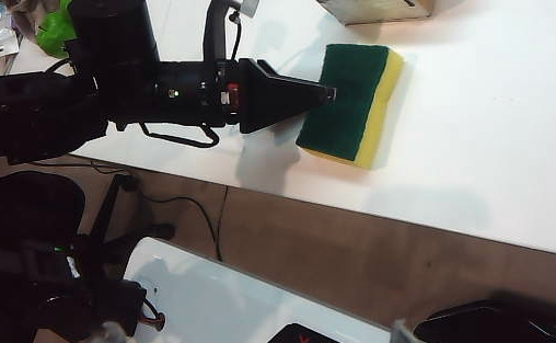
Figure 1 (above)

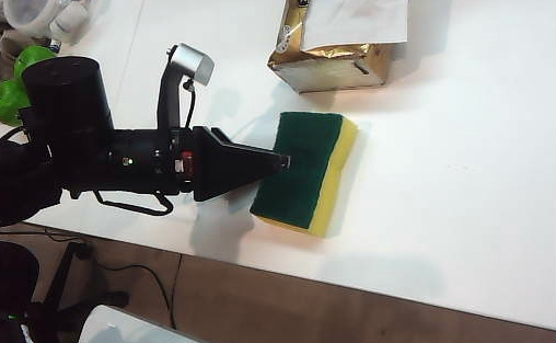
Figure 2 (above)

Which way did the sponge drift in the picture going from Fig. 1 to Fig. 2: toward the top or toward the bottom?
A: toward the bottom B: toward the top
A
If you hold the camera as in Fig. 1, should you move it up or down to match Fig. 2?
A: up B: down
A
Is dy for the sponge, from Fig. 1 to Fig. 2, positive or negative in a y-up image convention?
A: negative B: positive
A
